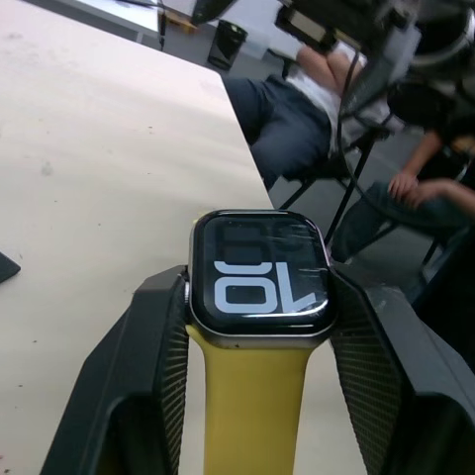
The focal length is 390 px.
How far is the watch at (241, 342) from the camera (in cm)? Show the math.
Physical size ≈ 2.7 cm
Opposite edges: (197, 342), (320, 342)
Apparent size = 320 - 197 = 123 px
Depth = focal length * physical size / apparent size = 390 * 2.7 / 123 = 8.6 cm
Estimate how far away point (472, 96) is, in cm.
29.6
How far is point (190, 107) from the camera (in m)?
0.516
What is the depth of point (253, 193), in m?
0.398
